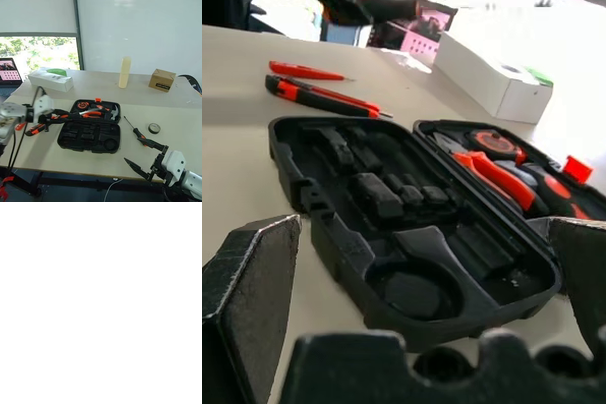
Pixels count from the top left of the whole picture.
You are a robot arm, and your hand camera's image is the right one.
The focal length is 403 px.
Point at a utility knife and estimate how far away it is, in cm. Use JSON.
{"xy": [322, 94], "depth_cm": 46.2}
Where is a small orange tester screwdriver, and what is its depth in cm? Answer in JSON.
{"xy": [309, 73], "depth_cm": 53.7}
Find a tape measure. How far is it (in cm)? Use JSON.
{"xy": [492, 144], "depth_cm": 44.9}
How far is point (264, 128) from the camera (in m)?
0.396
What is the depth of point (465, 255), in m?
0.283
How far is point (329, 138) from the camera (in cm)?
35.1
